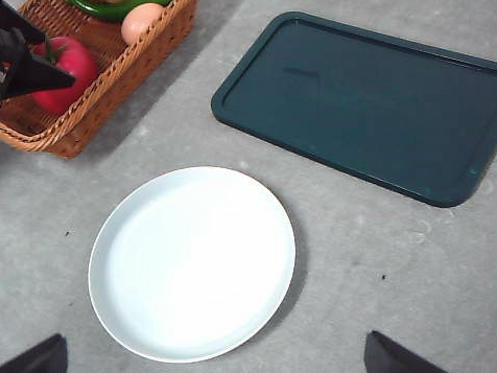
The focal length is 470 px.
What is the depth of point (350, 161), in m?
0.43
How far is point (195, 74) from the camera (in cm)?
53.0
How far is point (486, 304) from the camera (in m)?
0.35
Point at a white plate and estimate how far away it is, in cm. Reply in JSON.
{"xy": [192, 261], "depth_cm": 42.0}
